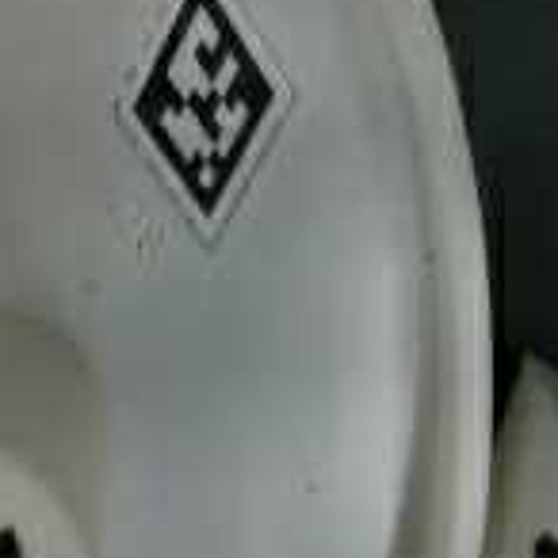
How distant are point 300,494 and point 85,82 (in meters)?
0.070

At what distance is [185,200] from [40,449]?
0.038 meters

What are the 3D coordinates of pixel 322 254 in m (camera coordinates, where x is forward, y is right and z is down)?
(0.126, 0.009, -0.003)

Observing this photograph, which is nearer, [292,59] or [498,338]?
[292,59]

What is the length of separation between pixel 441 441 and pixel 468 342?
16mm

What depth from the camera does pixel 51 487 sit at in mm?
103

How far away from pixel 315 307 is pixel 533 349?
2.15 inches

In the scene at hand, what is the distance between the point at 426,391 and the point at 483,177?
2.9cm

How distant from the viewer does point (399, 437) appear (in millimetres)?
137

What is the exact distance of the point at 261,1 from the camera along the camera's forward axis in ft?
0.367

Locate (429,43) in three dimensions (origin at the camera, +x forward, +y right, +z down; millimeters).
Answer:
(111, 27, -24)

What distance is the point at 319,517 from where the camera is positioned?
0.464ft

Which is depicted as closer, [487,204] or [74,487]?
[74,487]

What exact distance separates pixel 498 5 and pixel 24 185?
96mm

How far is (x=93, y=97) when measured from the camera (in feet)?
0.367

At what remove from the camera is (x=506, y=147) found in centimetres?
13.3

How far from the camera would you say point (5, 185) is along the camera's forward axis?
0.373 feet

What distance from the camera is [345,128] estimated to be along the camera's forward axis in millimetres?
120

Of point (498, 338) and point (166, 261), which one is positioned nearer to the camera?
point (166, 261)

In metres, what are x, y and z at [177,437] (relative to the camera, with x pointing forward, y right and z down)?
(0.132, -0.022, 0.020)

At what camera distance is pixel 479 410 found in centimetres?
12.9
